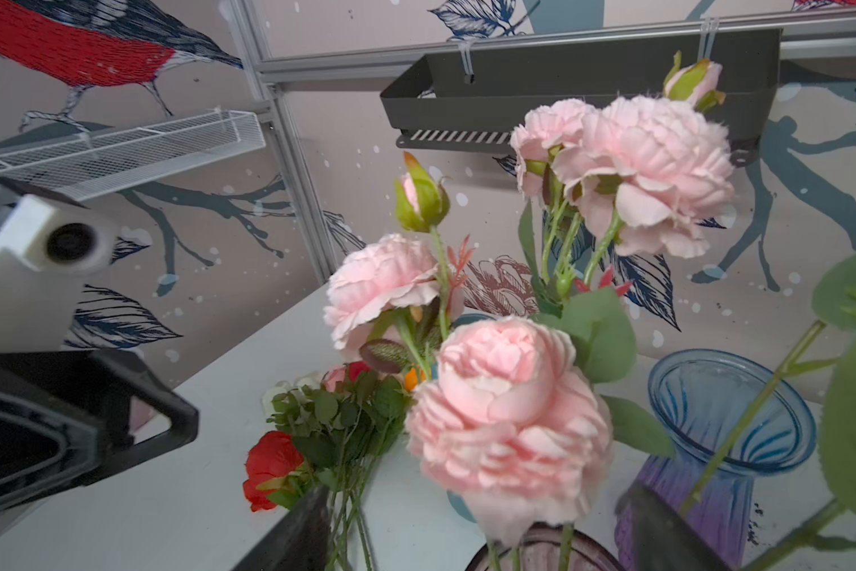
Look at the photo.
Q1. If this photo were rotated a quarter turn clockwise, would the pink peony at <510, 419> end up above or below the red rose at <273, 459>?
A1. Below

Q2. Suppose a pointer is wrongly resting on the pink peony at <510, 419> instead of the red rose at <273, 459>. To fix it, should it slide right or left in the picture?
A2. Left

